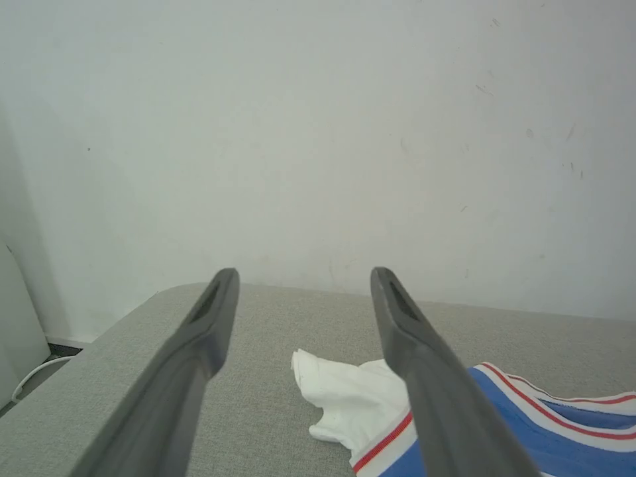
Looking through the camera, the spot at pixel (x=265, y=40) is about 53.6cm away.
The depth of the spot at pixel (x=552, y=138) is 52.2cm.
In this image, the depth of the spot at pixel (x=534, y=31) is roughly 47.3cm.
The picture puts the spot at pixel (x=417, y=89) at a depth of 52.9cm.
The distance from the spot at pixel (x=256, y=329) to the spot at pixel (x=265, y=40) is 46.8cm.
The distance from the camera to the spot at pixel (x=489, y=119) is 52.8cm.
